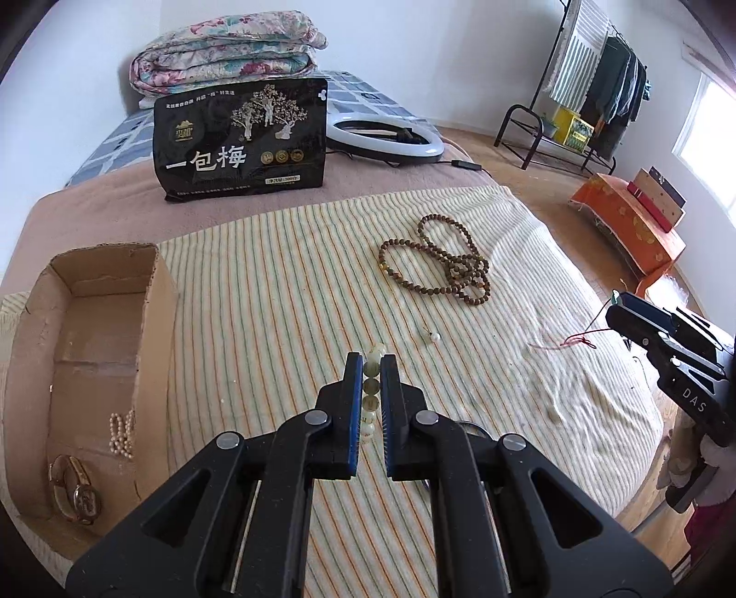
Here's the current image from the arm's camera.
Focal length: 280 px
**Next: the tree at <247, 117> or the open brown cardboard box at <157, 295>, which is closer to the camera? Tell me briefly.**
Closer: the open brown cardboard box

**please estimate depth for the spot at pixel <563, 340>
Tell me briefly.**
Roughly 27.5 centimeters.

**From the camera's point of view, which is nearer: the spot at pixel <399, 411> or the spot at pixel <269, 313>? Tell me briefly.**
Looks like the spot at pixel <399, 411>.

**Estimate how far from the lens the spot at pixel <382, 362> is. Answer in a sentence.**
The spot at pixel <382, 362> sits about 11.2 centimeters away.

